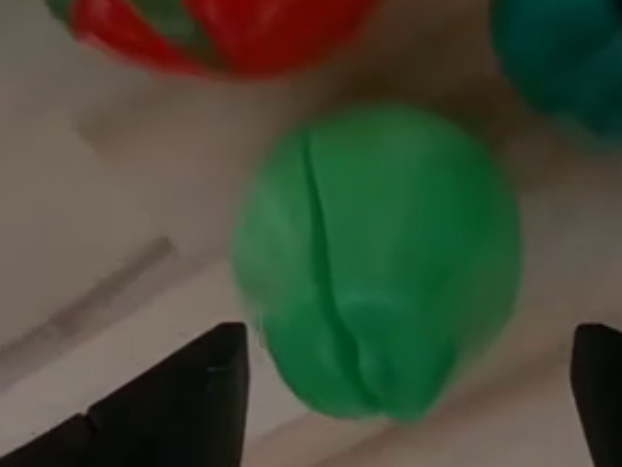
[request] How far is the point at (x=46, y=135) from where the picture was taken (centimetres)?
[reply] about 14.9 cm
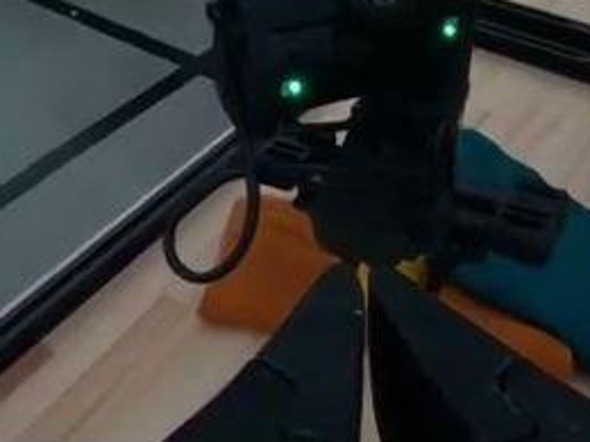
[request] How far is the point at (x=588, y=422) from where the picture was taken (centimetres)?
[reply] about 6.3 cm
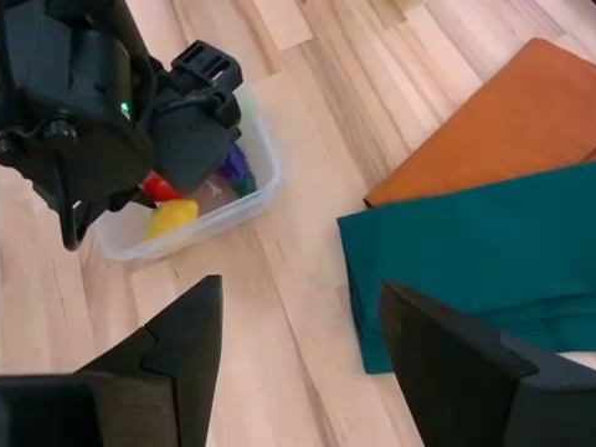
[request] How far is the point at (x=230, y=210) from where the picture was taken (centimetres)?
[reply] about 32.2 cm
